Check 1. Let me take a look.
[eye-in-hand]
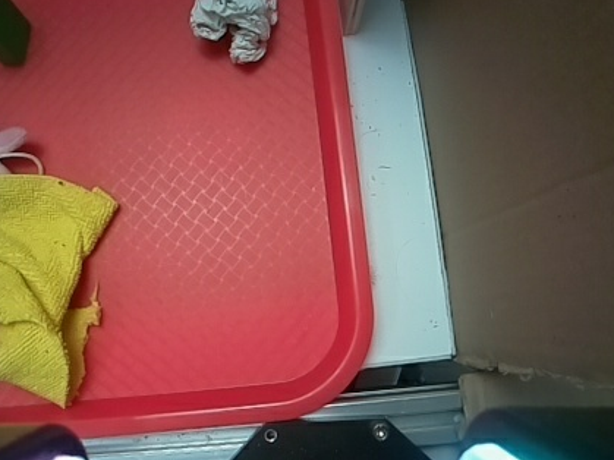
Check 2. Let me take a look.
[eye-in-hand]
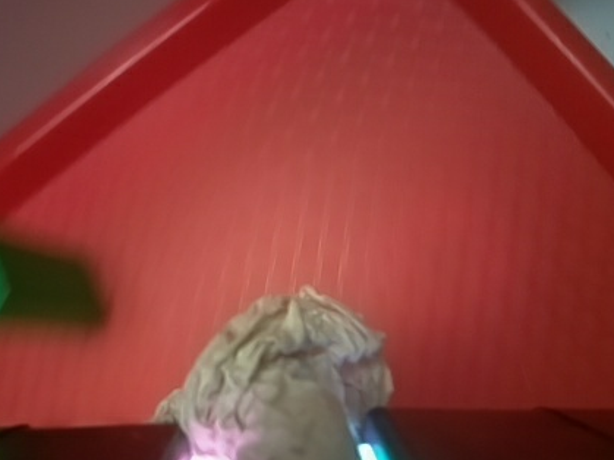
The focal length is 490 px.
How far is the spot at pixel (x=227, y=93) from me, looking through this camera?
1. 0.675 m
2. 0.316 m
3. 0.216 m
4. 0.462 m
3

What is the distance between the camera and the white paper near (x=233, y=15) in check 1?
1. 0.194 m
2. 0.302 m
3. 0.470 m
2

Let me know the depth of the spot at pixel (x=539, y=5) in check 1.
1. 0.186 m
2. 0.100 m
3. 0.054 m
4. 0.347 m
1

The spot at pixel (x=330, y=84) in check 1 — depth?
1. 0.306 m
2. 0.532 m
1

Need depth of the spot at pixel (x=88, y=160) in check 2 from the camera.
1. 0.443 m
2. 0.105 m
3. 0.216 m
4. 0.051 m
3

